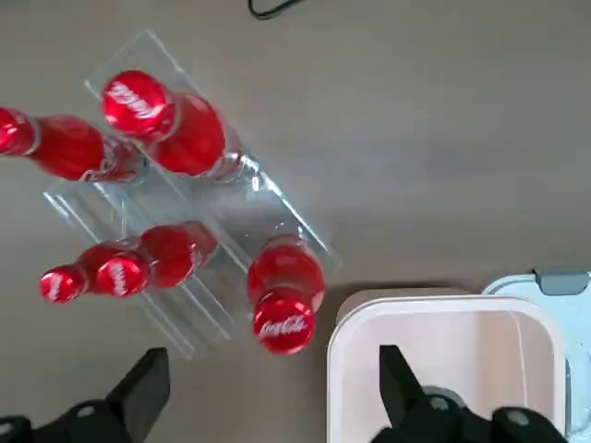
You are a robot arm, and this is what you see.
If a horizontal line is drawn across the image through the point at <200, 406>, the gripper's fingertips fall above it.
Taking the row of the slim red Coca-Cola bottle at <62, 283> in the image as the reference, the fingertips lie below it.
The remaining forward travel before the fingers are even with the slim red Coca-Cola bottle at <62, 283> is 12.1 centimetres.
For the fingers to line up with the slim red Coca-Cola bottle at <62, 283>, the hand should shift 17.5 centimetres left.
